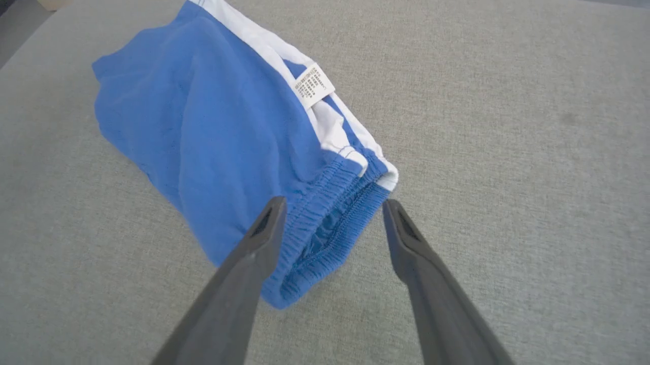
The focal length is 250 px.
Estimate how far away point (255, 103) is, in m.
0.18
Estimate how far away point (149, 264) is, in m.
0.18
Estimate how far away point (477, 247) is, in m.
0.16
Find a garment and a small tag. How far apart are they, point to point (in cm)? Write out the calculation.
Garment: pixel (201, 113), depth ≈ 17.7 cm
Small tag: pixel (312, 86), depth ≈ 18.0 cm
Difference in the image plane ≈ 8.1 cm
Depth difference = 18.0 - 17.7 = 0.3 cm
Distance = √(difference in the image plane² + depth difference²) = √(8.1² + 0.3²) = 8.1 cm
